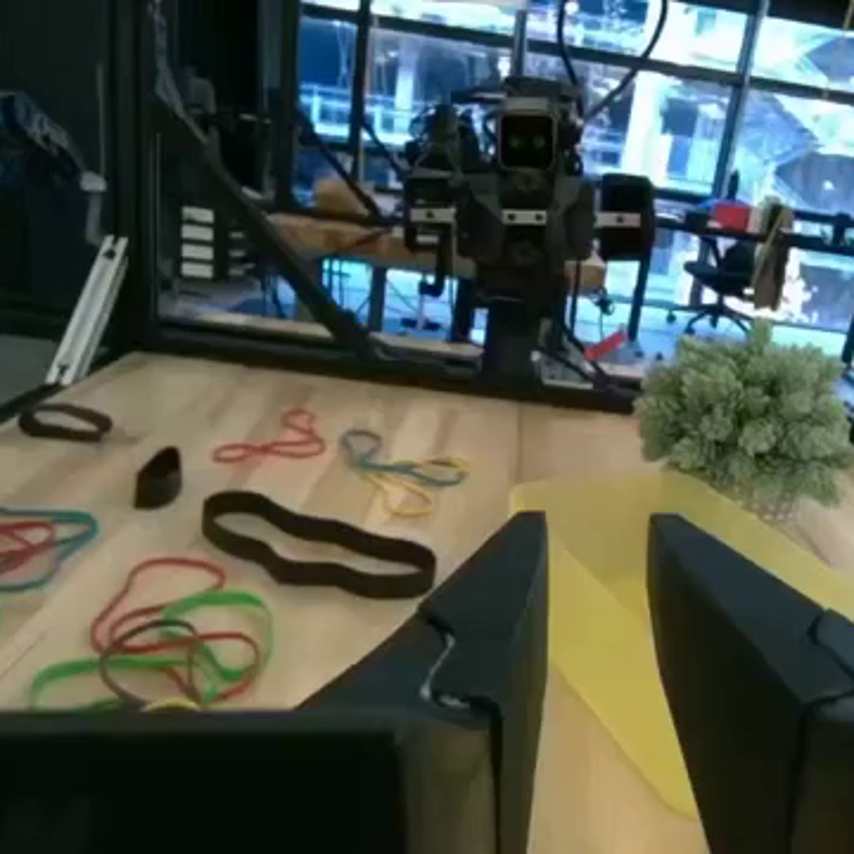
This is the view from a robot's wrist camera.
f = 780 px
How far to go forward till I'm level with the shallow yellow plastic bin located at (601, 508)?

30.7 centimeters

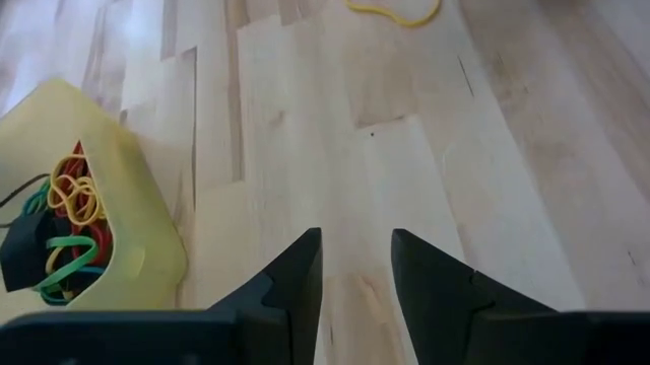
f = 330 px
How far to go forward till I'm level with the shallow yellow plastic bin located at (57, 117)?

17.2 centimeters

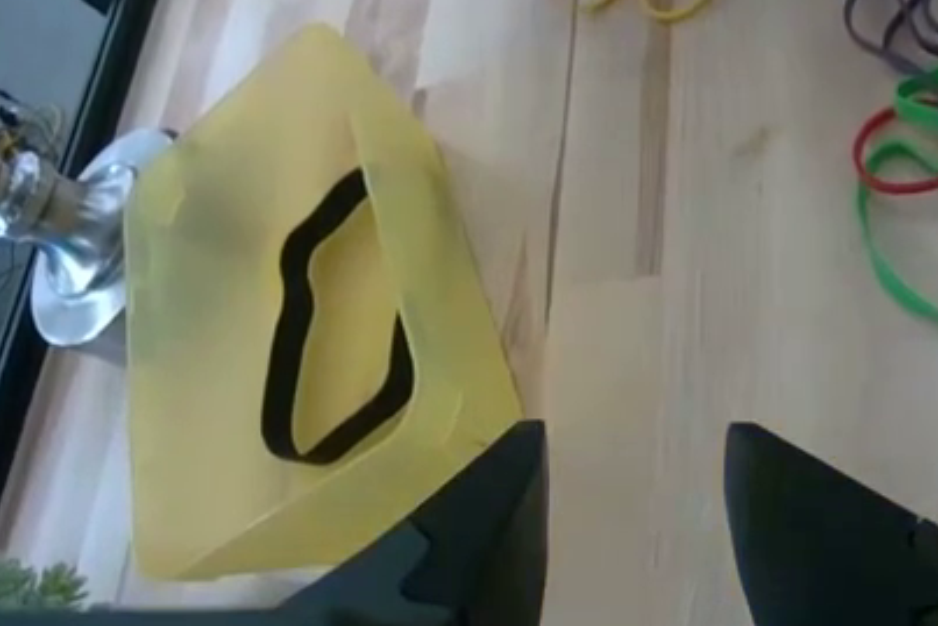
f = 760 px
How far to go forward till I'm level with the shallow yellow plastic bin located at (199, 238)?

23.9 centimeters

